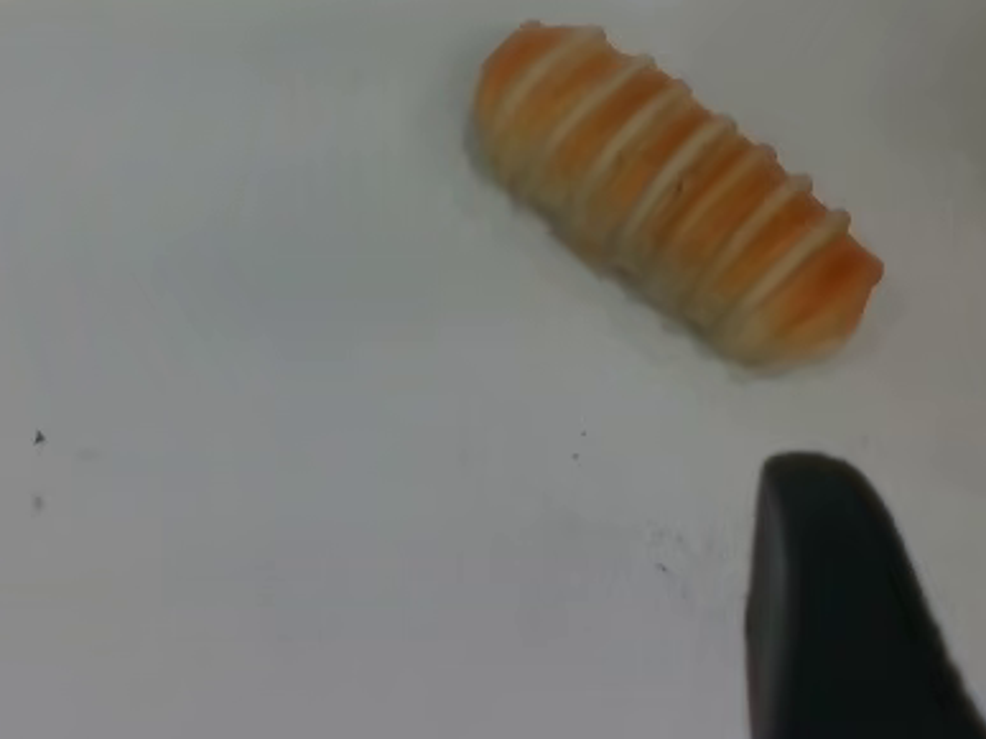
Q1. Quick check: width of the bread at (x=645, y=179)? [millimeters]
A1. 60 mm

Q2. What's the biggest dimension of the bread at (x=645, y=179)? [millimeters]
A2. 146 mm

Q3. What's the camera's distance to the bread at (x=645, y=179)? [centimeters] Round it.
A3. 49 cm

